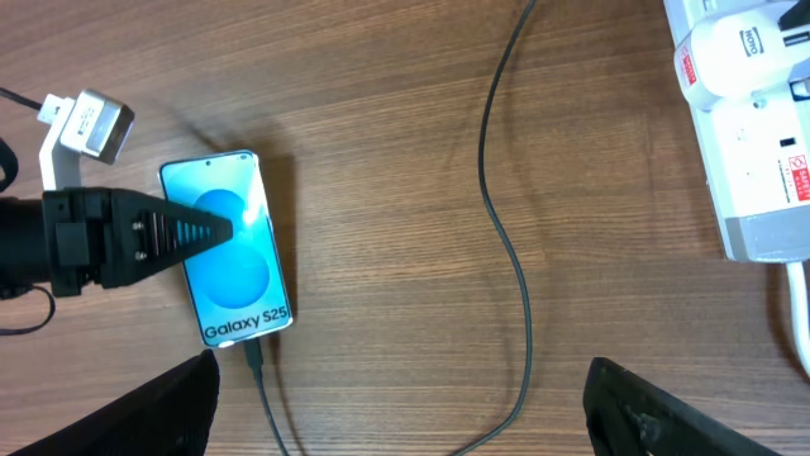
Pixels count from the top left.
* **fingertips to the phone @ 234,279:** 9.9 inches
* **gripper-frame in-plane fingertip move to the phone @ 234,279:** left by 5.1 inches; down by 3.8 inches
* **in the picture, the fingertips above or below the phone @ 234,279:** below
